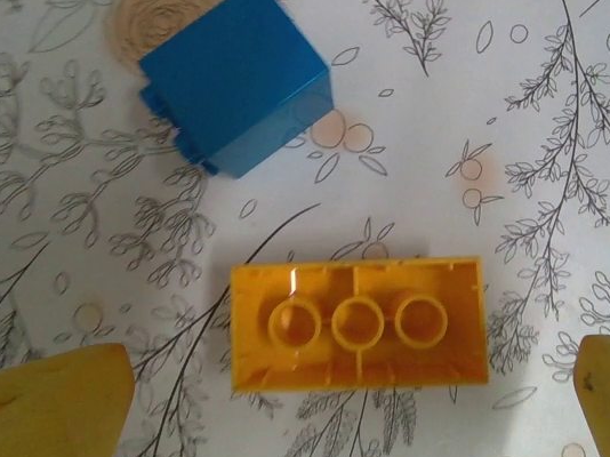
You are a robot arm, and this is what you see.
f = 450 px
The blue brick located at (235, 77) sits 4.3 inches from the camera.
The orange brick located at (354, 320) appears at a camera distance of 4.7 inches.
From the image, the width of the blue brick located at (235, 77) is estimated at 1.5 inches.
